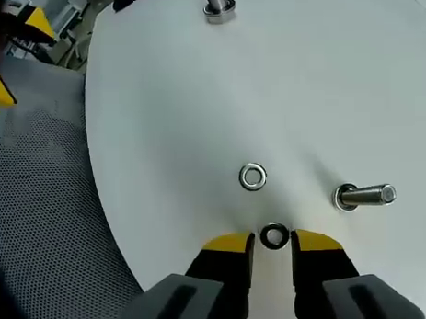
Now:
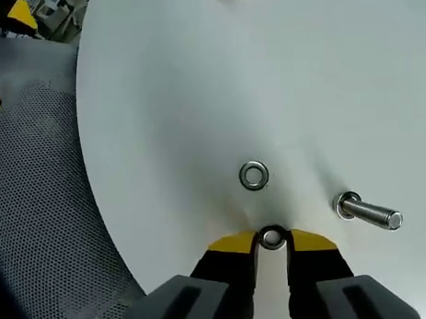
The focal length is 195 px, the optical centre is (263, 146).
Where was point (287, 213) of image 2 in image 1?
[287, 212]
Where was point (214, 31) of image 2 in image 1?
[209, 53]
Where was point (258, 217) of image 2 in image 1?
[258, 216]
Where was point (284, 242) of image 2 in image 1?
[287, 241]
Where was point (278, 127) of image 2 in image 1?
[271, 131]
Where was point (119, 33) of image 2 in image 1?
[123, 60]
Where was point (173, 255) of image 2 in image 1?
[178, 260]
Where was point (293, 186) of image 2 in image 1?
[290, 184]
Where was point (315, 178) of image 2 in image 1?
[310, 175]
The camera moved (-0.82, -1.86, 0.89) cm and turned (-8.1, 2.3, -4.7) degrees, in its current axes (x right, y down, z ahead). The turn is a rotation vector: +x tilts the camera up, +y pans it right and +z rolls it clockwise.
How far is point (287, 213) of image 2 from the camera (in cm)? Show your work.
In image 1: (287, 212)
Lens distortion: small
With the camera's turn undone = (287, 212) rotated by (8.1, -2.3, 4.7) degrees = (274, 184)
Parallax in y = 184 - 213 = -29 px
Pixels from centre = 184 - 146 = 38 px
Depth = (focal length * move down - pixels from centre * move ahead) / parallax = (195 * (-1.86) - 38 * 0.89) / (-29) = (-362.7 - 33.82) / (-29) = -396.52 / (-29) = 13.7 cm
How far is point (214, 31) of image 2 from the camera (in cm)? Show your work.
In image 1: (209, 53)
Lens distortion: too large to triangulate
Depth: about 14.9 cm
